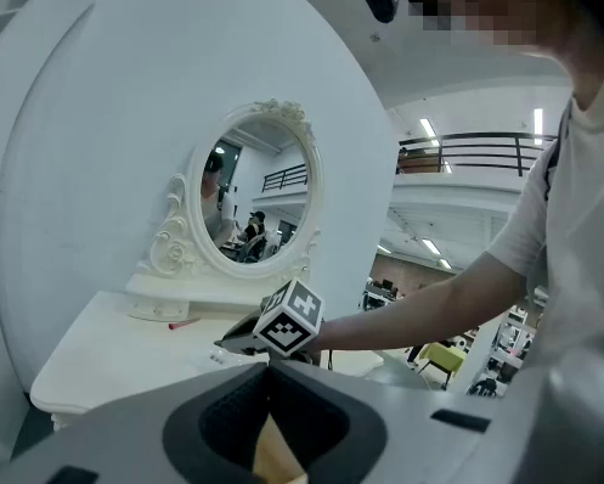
Determine whether point (293, 125) or point (187, 358) is closer to the camera. Answer in a sentence.

Weighing point (293, 125) against point (187, 358) for camera distance, the nearer is point (187, 358).

Determine whether point (276, 242) or point (240, 303) is closer to the camera. Answer in a sentence.

Weighing point (276, 242) against point (240, 303) for camera distance, the nearer is point (240, 303).

Determine whether point (317, 110) or point (118, 206) is closer to the camera. Answer in a sentence.

Weighing point (317, 110) against point (118, 206) for camera distance, the nearer is point (118, 206).

What's the distance to point (274, 271) from the camera position in m? Answer in a sentence.

The range from the camera to point (274, 271) is 0.733 m.

Between point (240, 303) and point (118, 206), how far is it in m? Answer in a sentence.

Point (118, 206) and point (240, 303) sit about 0.515 m from each other.

Measure how far point (293, 125) and point (187, 358) are from each other. Report lengths in m. Answer in a sentence.

The segment joining point (293, 125) and point (187, 358) has a length of 0.857 m.

Could you tell me how far apart point (274, 271) and point (276, 242) really are in m? Answer in a sentence.

The segment joining point (274, 271) and point (276, 242) has a length of 0.127 m.

